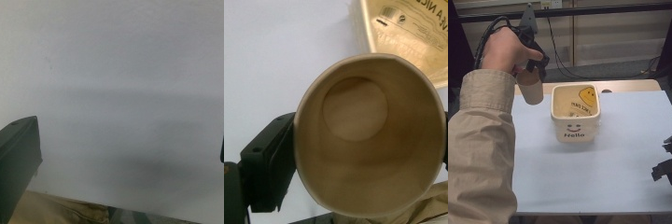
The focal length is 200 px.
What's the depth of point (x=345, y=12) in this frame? 0.354 m.
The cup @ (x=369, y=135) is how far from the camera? 0.162 m.
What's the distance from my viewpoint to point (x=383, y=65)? 0.087 m.
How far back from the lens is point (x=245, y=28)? 0.358 m.
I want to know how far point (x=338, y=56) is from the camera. 0.370 m.
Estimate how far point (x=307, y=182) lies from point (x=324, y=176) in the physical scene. 0.016 m.
